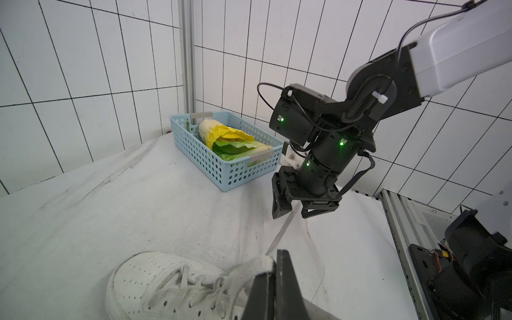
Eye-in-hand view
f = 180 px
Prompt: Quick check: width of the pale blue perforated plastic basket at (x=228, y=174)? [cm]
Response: approximately 29.0 centimeters

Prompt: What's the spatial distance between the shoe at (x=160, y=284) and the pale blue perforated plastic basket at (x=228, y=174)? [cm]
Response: approximately 22.1 centimeters

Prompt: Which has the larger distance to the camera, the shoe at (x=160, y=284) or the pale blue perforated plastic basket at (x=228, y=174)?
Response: the pale blue perforated plastic basket

